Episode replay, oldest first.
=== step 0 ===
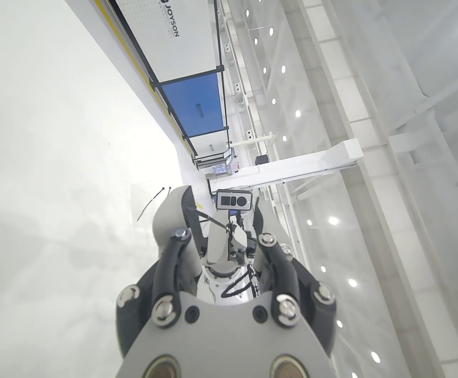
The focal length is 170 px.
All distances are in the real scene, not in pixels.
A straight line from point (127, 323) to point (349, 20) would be 14.9ft long.
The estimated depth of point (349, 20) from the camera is 8.4ft.
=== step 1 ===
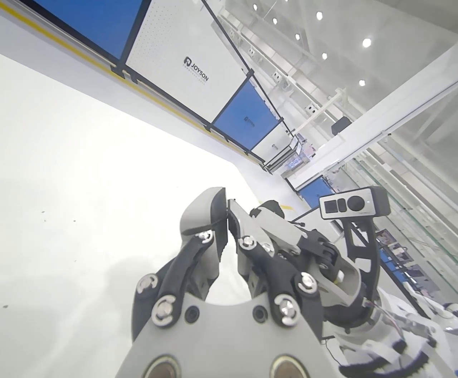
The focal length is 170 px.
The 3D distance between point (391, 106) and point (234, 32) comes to 14.7ft.
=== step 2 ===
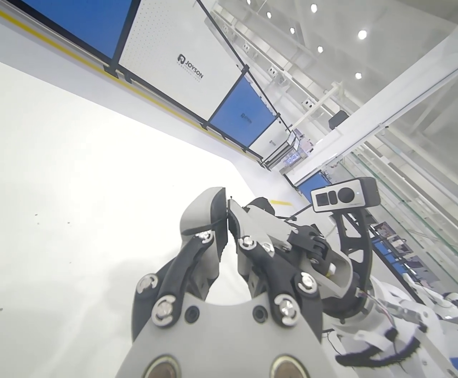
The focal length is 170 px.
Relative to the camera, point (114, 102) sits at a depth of 4.5ft.
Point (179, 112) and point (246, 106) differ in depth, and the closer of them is point (179, 112).
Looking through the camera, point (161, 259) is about 0.8ft away.
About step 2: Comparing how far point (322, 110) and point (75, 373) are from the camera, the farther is point (322, 110).
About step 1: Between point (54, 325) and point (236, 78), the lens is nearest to point (54, 325).
